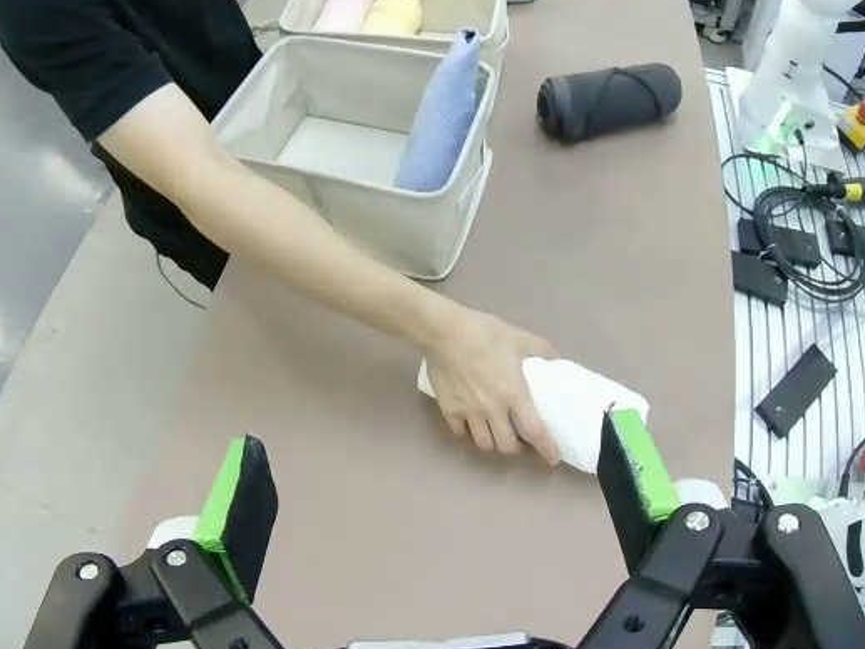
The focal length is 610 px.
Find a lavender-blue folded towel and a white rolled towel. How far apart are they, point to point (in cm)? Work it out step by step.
Lavender-blue folded towel: pixel (440, 114), depth ≈ 62.7 cm
White rolled towel: pixel (581, 407), depth ≈ 50.1 cm
Gap in the image plane ≈ 30.5 cm
Depth gap = 62.7 - 50.1 = 12.6 cm
Straight-line distance = sqrt(gap in the image plane^2 + depth gap^2) = sqrt(30.5^2 + 12.6^2) = 33.0 cm
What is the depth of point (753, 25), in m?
2.045
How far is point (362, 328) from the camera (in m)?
0.648
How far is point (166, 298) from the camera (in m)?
1.757
